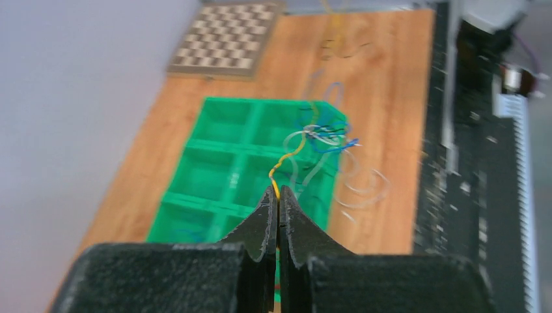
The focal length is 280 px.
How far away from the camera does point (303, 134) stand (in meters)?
0.606

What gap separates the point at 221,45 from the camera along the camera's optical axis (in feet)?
2.612

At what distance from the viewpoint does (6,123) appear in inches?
20.05

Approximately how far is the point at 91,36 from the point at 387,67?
67.3 cm

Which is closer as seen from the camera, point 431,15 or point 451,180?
point 451,180

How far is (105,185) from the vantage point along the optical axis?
0.704 m

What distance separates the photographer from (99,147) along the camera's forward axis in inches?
26.63

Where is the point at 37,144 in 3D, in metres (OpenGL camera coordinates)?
(-0.488, 0.029, -0.557)

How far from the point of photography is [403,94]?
0.600m

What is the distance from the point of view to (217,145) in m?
0.575

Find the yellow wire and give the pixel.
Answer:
(282,162)

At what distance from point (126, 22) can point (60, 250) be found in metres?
0.563

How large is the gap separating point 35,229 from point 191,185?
1.056ft

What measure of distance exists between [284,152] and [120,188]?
1.480 ft

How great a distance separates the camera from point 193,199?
53.1 cm

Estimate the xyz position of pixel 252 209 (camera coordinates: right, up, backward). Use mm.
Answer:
(-50, -88, -490)

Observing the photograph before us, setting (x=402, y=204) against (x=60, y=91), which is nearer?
(x=402, y=204)

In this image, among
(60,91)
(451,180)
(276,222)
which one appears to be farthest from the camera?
(60,91)
